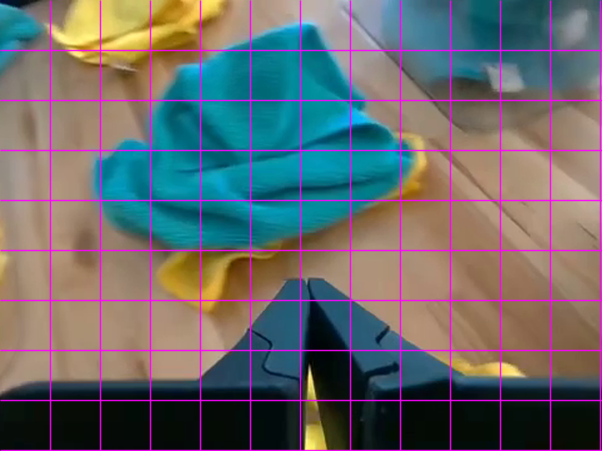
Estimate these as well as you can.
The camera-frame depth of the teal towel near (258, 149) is 25.0 centimetres.
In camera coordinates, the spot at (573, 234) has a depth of 23.6 centimetres.
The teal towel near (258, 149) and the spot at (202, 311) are 10.4 centimetres apart.
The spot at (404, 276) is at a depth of 23.5 centimetres.
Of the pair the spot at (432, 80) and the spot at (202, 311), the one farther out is the spot at (432, 80).
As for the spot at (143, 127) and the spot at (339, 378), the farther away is the spot at (143, 127).
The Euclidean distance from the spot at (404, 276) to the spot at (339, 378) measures 16.9 centimetres.
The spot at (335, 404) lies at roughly 7.8 centimetres from the camera.
